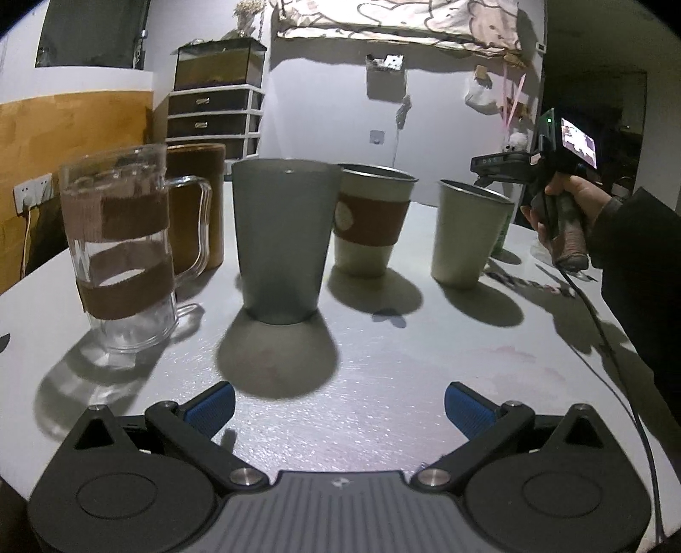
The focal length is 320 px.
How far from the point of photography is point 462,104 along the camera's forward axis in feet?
3.163

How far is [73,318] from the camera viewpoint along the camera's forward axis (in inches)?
7.63

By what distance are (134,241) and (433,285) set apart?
0.883 feet

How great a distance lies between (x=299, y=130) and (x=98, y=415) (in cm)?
125.2

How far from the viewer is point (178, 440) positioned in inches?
2.82

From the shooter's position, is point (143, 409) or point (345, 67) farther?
point (345, 67)

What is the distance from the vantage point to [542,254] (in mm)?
445

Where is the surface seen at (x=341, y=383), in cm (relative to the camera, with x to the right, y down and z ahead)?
(0.1, 4.4, 18.6)

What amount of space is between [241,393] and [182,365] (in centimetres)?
4.5

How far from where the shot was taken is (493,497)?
0.049m

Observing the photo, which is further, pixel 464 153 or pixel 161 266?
pixel 464 153

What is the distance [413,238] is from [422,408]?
0.307 m

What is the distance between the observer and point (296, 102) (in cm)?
102.4

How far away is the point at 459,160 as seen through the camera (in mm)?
1089

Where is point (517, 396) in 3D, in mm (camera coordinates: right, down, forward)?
(123, 59, 189)

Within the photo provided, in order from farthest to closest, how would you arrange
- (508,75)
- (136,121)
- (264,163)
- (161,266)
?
(136,121)
(508,75)
(264,163)
(161,266)

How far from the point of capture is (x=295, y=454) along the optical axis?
14.2cm

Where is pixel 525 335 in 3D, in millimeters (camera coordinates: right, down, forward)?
(170, 23, 256)

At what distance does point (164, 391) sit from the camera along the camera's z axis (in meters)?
0.159

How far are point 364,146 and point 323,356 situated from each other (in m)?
1.121

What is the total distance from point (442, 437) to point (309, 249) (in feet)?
0.458

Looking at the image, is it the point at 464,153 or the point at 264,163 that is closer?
the point at 264,163

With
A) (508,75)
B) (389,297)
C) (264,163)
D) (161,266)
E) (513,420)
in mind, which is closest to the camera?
(513,420)
